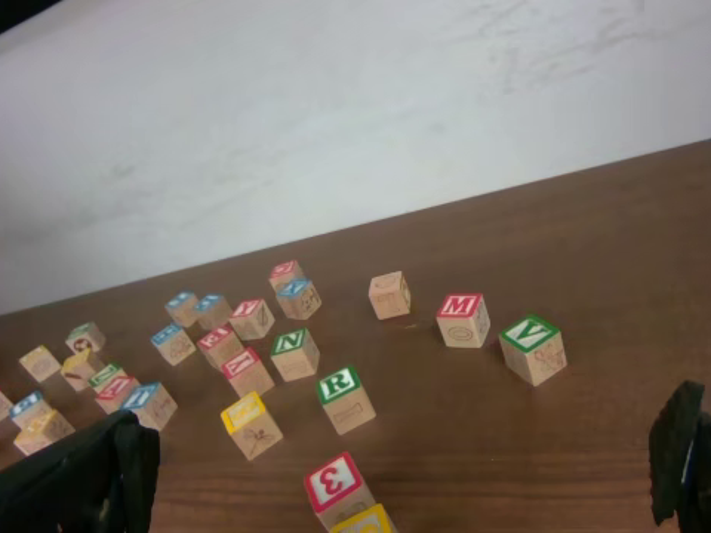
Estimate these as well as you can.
quick q: the spot at pixel (532,148) under 1 m from the cam? Write 1 for yes and 0 for no.
=> 1
quick q: the spot at pixel (702,99) under 0.2 m from the cam? Write 1 for yes and 0 for no.
=> 0
quick q: the spot at pixel (510,345) under 0.2 m from the cam? Write 1 for yes and 0 for no.
=> 0
quick q: the spot at pixel (74,384) under 1.1 m from the cam? Write 1 for yes and 0 for no.
=> 1
quick q: the spot at pixel (40,243) under 0.3 m from the cam? Write 1 for yes and 0 for no.
=> 0
